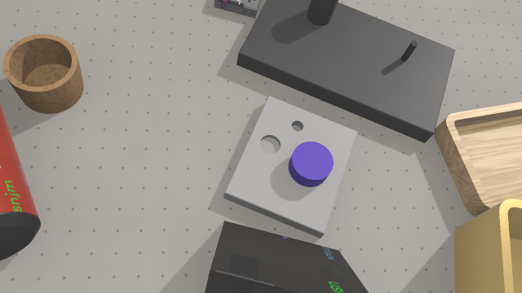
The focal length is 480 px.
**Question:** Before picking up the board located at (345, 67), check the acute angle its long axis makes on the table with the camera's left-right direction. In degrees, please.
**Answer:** 22°.

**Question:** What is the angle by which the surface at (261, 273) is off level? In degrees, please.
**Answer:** 61°.

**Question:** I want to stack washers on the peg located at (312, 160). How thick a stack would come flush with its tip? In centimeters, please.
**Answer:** 1.1 centimetres.

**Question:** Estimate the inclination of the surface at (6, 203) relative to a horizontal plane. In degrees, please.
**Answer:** 46°.

